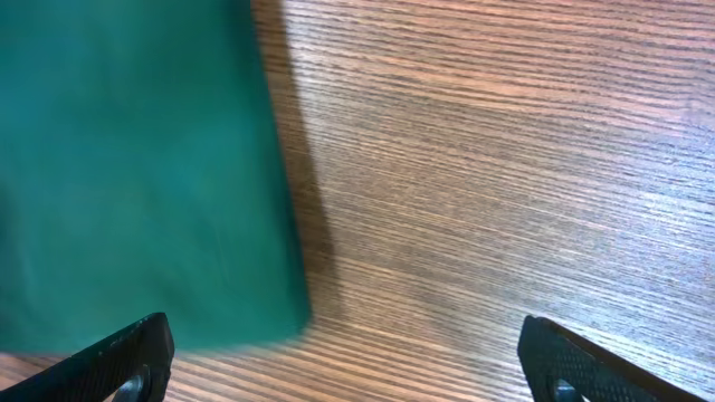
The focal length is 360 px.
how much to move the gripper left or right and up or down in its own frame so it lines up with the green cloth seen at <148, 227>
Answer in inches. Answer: Left: 4.3 inches / down: 0.9 inches.
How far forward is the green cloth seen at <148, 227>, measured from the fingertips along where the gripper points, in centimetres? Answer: Roughly 9.5 centimetres.
